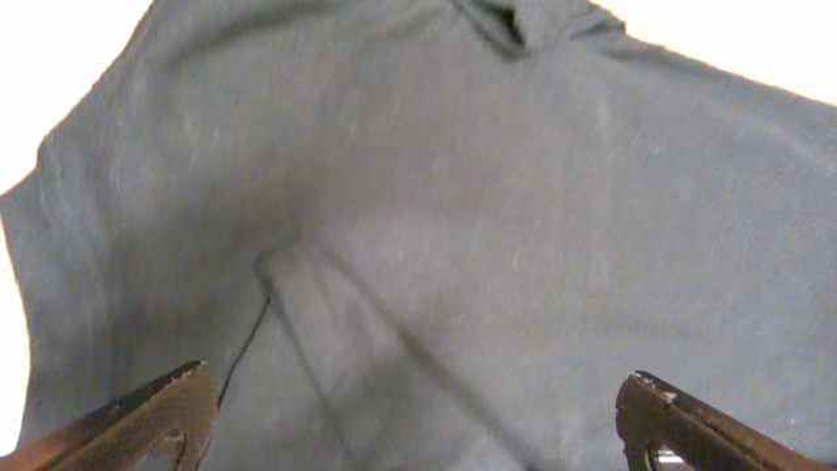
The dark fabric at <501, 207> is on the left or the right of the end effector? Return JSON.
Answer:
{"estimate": "right"}
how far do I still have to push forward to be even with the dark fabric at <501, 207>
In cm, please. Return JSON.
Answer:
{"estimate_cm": 12.8}
